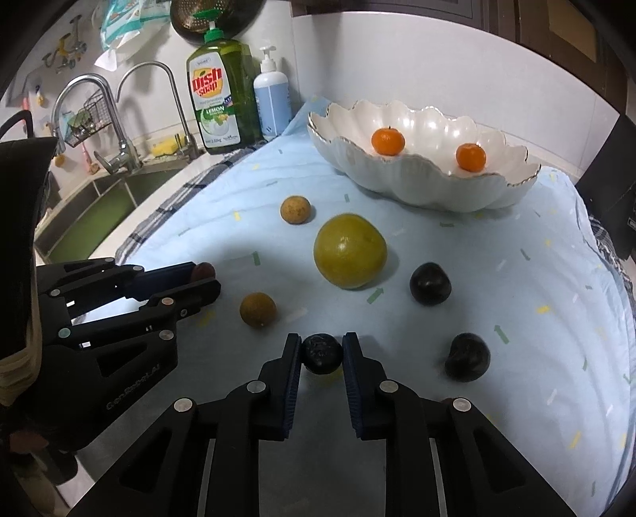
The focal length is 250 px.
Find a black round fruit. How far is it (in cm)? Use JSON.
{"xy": [467, 363], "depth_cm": 10.9}
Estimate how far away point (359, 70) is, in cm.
30.8
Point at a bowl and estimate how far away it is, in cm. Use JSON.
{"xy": [425, 176], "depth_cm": 16.1}
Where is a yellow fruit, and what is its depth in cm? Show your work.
Pixel: (349, 250)
Edges: (323, 225), (374, 277)
Size in pixels = √((374 - 323)² + (277 - 225)²) = 73 px
True size ≈ 4.5 cm
Depth = focal length · true size / size in pixels = 250 · 4.5 / 73 = 15.4 cm
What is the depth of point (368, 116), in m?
0.32
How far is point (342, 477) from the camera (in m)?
0.09
